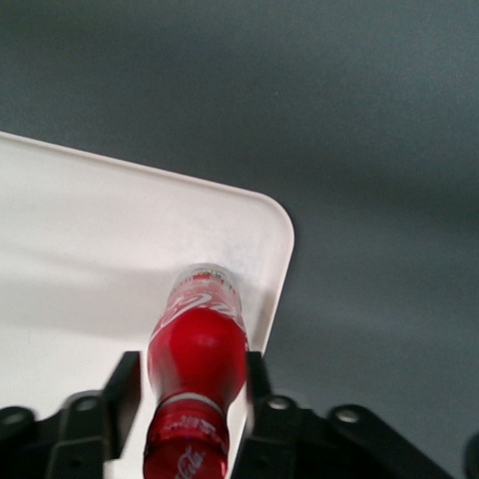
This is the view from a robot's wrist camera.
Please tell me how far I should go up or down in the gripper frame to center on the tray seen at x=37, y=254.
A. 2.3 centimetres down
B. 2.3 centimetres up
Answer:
B.
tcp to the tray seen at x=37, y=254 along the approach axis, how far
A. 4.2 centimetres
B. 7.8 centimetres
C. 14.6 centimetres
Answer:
C.
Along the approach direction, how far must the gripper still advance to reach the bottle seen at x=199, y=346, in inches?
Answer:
0.6 inches.
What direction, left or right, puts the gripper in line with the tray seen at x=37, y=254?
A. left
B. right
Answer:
A.
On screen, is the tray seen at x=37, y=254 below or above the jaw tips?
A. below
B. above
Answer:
B.
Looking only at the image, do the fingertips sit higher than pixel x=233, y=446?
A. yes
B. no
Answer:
A.
